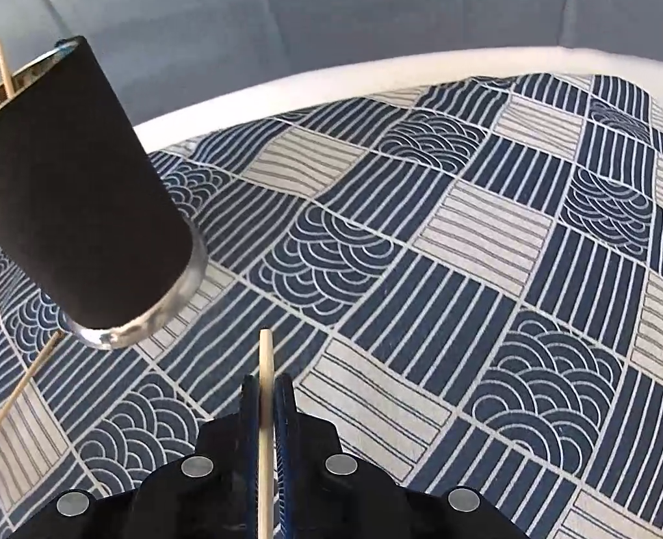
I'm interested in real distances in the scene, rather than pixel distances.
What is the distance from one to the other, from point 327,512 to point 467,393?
13.5 centimetres

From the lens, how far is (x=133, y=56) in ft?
1.10

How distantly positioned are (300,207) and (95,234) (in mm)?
138

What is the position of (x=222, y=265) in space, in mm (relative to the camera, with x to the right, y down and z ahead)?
(-70, -3, 252)

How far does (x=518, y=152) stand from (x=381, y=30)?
0.646 feet

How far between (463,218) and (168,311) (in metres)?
0.20

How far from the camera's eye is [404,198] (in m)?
0.27

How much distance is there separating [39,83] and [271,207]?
0.18m

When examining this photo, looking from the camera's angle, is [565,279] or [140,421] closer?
[140,421]

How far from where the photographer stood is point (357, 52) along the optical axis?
382 millimetres

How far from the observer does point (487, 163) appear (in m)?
0.28

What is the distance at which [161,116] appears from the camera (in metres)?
0.40

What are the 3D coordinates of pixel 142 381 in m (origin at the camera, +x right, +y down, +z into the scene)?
(-0.107, 0.065, 0.206)

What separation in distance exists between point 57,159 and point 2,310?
0.21 metres

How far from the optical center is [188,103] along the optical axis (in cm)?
39.8

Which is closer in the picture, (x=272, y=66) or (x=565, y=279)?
(x=565, y=279)

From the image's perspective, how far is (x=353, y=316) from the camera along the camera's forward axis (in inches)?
8.43

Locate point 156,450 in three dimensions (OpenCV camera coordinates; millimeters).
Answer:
(-88, 95, 178)

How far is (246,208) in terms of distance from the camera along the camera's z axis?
284mm

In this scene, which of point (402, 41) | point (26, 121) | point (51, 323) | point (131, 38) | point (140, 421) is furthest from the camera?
point (402, 41)

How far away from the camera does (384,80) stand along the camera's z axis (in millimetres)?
377

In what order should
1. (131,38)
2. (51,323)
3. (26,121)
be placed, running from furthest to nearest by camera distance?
(131,38) → (51,323) → (26,121)

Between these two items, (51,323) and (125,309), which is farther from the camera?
(51,323)
